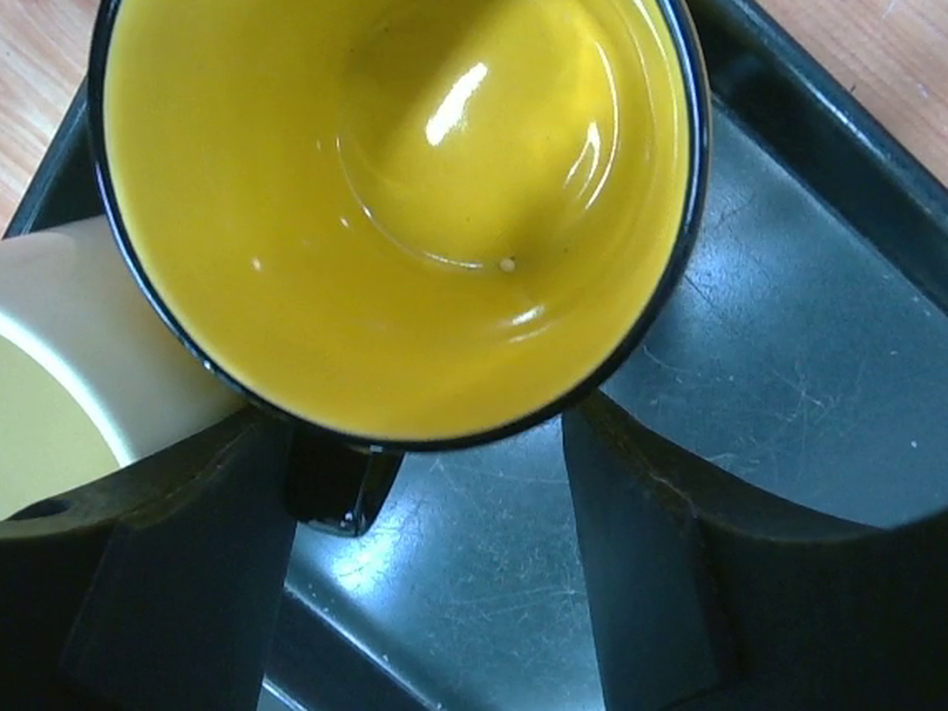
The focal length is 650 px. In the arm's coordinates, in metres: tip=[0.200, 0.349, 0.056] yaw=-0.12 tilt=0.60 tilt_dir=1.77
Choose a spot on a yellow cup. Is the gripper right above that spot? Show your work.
Yellow cup: pixel (400, 145)
Going straight down, the gripper lands at: (470, 335)
Error right in the picture ≈ -0.010 m
Error up in the picture ≈ 0.054 m
Picture right, in the arm's axes = (cos(yaw), sin(yaw)) = (cos(-0.12), sin(-0.12)) = (0.993, -0.120)
Picture up, in the arm's axes = (-sin(yaw), cos(yaw)) = (0.120, 0.993)
Move = error right · picture right + error up · picture up = -0.010 · (0.993, -0.120) + 0.054 · (0.120, 0.993) = (-0.003, 0.055) m
Target = tip + move = (0.200, 0.349) + (-0.003, 0.055) = (0.197, 0.404) m
Distance to move = √((-0.003)² + 0.055²) = 0.055 m
Lined up (within 0.02 m)? 0.055 ≥ 0.02, so no
